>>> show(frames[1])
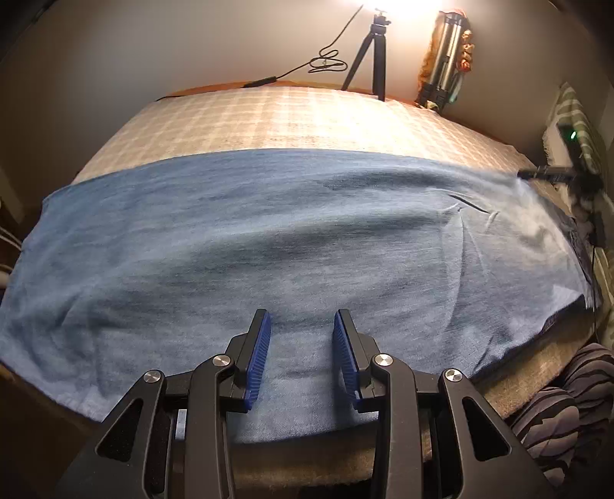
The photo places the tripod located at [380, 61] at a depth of 33.9 centimeters.
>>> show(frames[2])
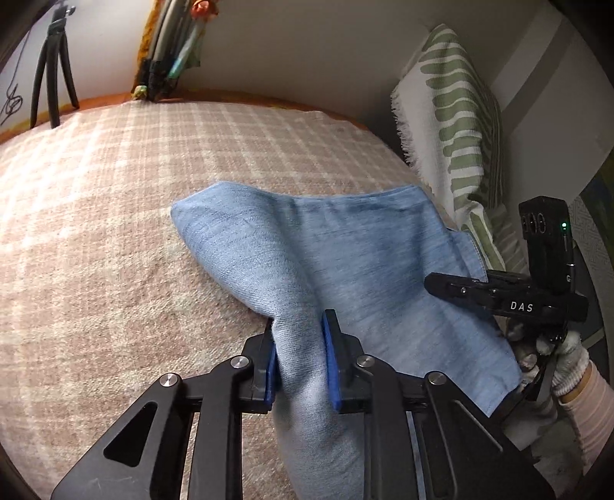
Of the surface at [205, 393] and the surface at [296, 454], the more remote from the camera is the surface at [296, 454].
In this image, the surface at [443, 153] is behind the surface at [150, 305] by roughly 28.8 centimeters.
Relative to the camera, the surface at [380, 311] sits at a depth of 16.5 centimeters.
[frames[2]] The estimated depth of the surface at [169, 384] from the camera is 6.1 centimeters.
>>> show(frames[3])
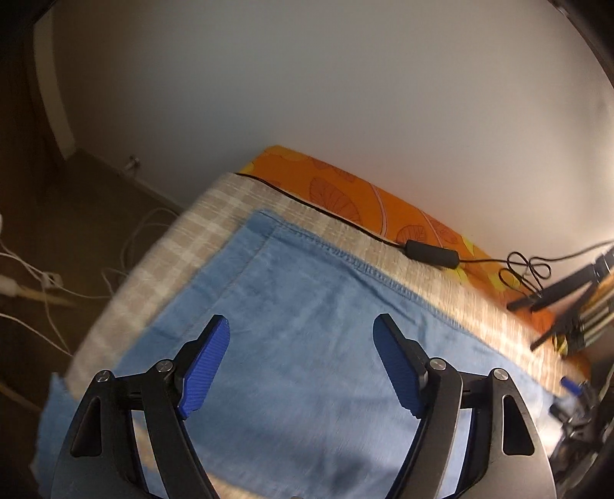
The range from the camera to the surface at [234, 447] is 11.7 centimeters.
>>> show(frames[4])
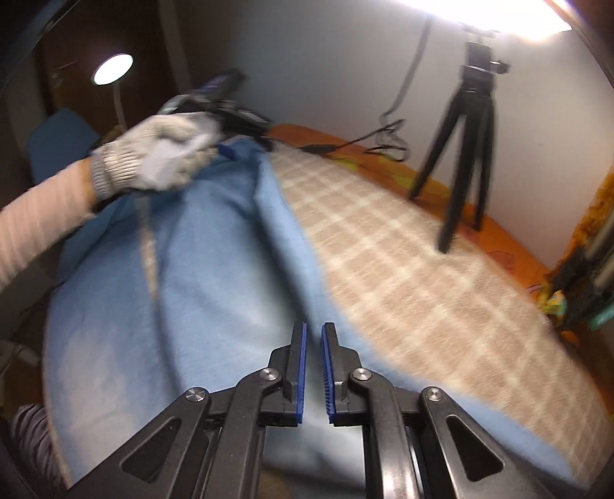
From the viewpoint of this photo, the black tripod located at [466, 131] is 14.0 centimeters away.
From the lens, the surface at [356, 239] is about 23.6 centimeters away.
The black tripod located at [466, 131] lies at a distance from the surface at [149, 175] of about 30.3 centimeters.
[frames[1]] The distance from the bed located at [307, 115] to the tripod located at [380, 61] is 25.4 centimeters.
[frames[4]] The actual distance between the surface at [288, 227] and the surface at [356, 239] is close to 6.9 centimeters.
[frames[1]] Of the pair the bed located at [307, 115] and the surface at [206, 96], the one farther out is the surface at [206, 96].
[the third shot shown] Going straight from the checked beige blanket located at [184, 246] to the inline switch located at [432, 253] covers 26.3 centimeters.
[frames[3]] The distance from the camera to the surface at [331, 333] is 18.0 centimeters.
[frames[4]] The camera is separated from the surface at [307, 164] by 34.3 centimeters.
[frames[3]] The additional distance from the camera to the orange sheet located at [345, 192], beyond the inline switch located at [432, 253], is 5.2 centimeters.
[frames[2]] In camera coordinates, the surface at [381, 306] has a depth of 16.8 centimeters.
